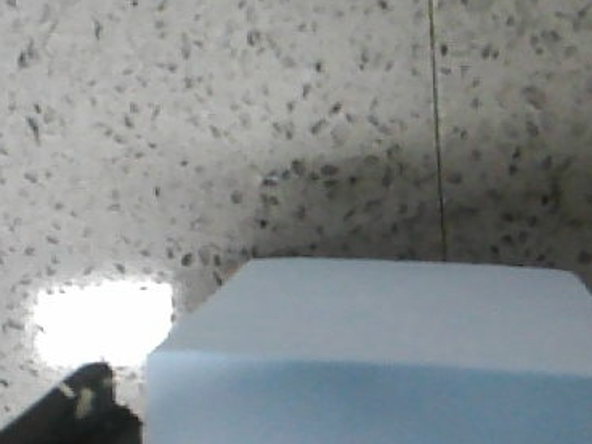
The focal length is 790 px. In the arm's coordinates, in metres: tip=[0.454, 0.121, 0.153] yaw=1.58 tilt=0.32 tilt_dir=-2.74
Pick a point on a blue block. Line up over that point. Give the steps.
Blue block: at (376, 431)
Spot straight below the gripper: (371, 414)
Offset right in the image ~ 0.003 m
Offset up in the image ~ 0.007 m (measured parallel to the ground, though from here the point appears below the landing spot)
Image right, in the arm's axes = (cos(yaw), sin(yaw)) = (cos(1.58), sin(1.58)) = (-0.009, 1.000)
Image up, in the arm's axes = (-sin(yaw), cos(yaw)) = (-1.000, -0.009)
Move = offset right * image right + offset up * image up = 0.003 * (-0.009, 1.000) + 0.007 * (-1.000, -0.009) = (-0.007, 0.003) m
Target = tip + move = (0.454, 0.121) + (-0.007, 0.003) = (0.447, 0.124) m
Distance to move = sqrt((-0.007)**2 + 0.003**2) = 0.008 m
Lined up already (within 0.02 m)? 0.008 < 0.02, so yes
